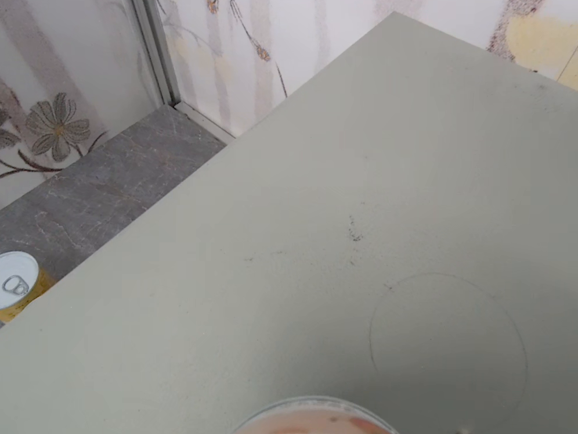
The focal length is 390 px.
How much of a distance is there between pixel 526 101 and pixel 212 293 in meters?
0.206

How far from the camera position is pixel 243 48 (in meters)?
0.602

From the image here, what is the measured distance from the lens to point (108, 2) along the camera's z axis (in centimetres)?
65.1

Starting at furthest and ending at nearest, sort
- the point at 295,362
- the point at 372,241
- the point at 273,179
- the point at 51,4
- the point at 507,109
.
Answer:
the point at 51,4, the point at 507,109, the point at 273,179, the point at 372,241, the point at 295,362

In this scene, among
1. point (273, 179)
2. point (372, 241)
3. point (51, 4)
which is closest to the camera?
point (372, 241)

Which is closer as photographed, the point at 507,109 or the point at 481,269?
the point at 481,269

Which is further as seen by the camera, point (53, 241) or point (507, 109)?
point (53, 241)

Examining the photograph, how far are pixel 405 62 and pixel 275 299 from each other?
17.2 cm

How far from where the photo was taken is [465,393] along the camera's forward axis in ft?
0.456

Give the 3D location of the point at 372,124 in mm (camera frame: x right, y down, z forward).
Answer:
(47, -48, 220)

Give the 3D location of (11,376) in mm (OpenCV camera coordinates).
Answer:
(-101, 55, 145)

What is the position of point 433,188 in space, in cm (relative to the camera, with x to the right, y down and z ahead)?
(7.2, -1.3, 19.4)

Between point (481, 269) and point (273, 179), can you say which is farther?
point (273, 179)

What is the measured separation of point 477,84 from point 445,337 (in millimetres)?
157

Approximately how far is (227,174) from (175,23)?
57.4 centimetres

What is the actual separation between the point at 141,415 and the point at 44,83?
0.654m

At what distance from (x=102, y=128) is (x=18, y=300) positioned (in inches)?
14.55

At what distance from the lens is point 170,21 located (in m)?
0.684

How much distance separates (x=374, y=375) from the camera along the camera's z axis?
143 millimetres

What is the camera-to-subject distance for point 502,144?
211mm

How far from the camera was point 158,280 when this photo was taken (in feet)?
0.548

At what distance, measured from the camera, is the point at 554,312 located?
155 millimetres

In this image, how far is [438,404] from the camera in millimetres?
137
